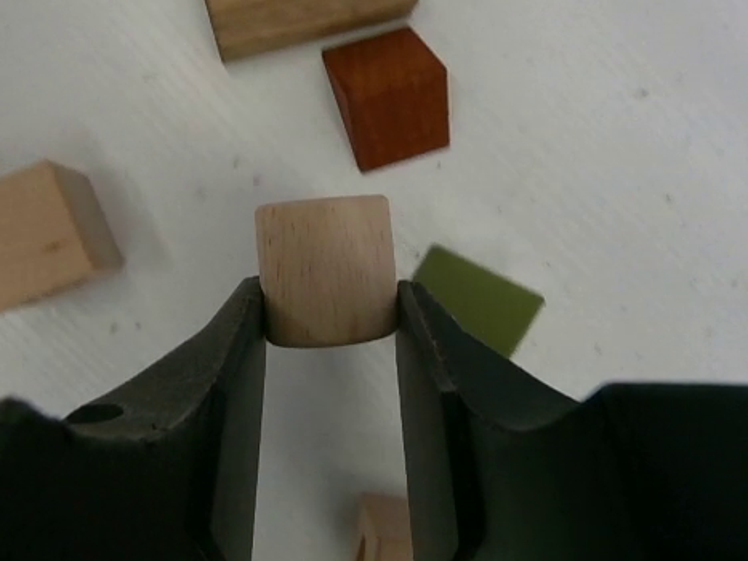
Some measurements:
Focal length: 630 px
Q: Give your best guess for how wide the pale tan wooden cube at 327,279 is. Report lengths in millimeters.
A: The pale tan wooden cube at 327,279: about 30 mm.
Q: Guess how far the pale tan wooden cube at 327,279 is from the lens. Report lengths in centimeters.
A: Maybe 13.6 cm.
